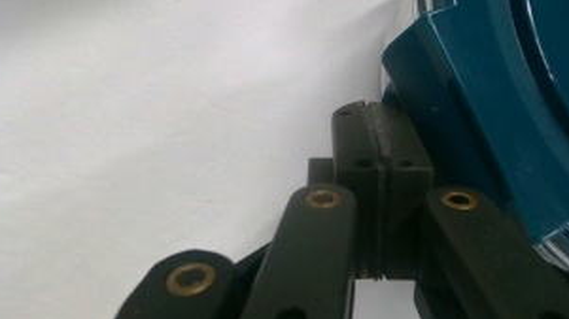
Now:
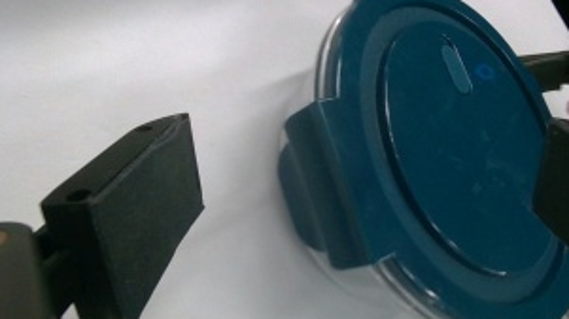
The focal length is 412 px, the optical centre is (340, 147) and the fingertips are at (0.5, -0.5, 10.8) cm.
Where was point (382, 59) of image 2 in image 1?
out of view
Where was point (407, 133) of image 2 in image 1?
[563, 42]
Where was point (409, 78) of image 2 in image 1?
out of view
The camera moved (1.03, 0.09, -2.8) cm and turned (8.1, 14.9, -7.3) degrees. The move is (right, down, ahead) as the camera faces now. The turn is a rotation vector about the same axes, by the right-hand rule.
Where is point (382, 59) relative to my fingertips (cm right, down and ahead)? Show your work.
Match in image 1: out of view, so can't triangulate
Estimated depth: about 14.8 cm
Right of the camera = (x - centre x) * depth / focal length = (382 - 340) * 14.8 / 412 = 1.5 cm
Down from the camera = (y - centre y) * depth / focal length = (59 - 147) * 14.8 / 412 = -3.2 cm
From the fingertips = (right, down, depth) - fingertips = (1.5, -3.2, 14.8) - (0.5, -0.5, 10.8) = (1.0, -2.7, 4.0) cm
If I closed now, would that point be between the fingertips? no
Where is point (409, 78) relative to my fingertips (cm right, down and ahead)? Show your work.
Match in image 1: out of view, so can't triangulate
Estimated depth: about 15.1 cm
Right of the camera = (x - centre x) * depth / focal length = (409 - 340) * 15.1 / 412 = 2.5 cm
Down from the camera = (y - centre y) * depth / focal length = (78 - 147) * 15.1 / 412 = -2.5 cm
From the fingertips = (right, down, depth) - fingertips = (2.5, -2.5, 15.1) - (0.5, -0.5, 10.8) = (2.0, -2.0, 4.3) cm
If I closed now, would that point be between the fingertips? no
